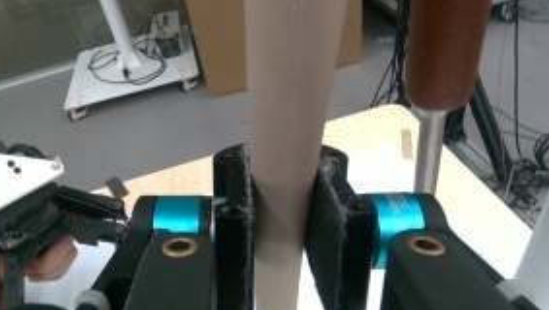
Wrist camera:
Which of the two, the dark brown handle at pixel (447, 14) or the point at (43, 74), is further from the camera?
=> the point at (43, 74)
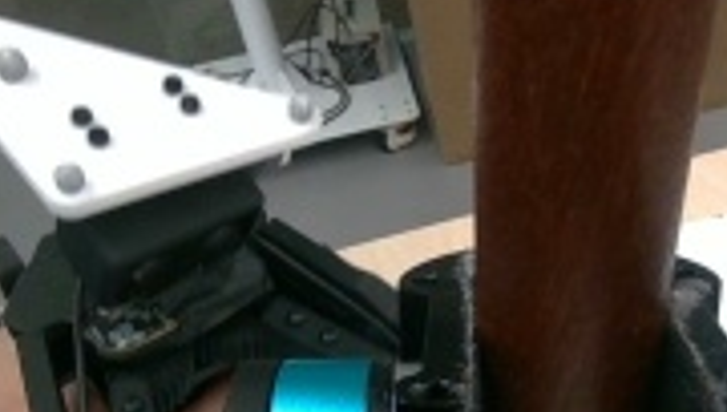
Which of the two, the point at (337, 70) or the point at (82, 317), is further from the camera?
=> the point at (337, 70)
